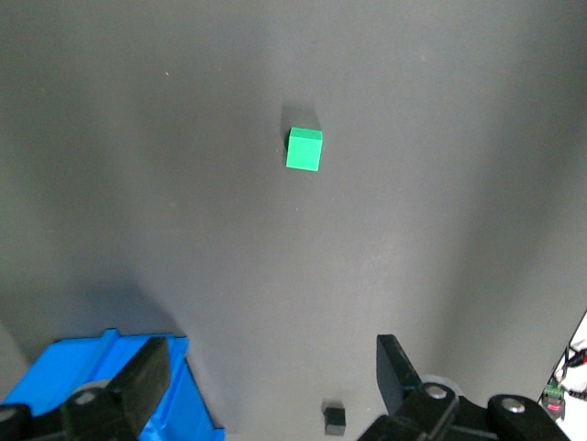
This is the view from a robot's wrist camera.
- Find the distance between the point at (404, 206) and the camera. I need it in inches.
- 18 in
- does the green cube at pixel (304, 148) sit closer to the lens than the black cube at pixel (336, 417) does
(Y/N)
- Y
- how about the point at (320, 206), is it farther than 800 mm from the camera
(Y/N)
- N
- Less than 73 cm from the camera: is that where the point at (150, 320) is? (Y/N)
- Y
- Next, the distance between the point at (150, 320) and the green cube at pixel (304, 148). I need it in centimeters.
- 40 cm
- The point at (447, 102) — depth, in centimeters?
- 38 cm
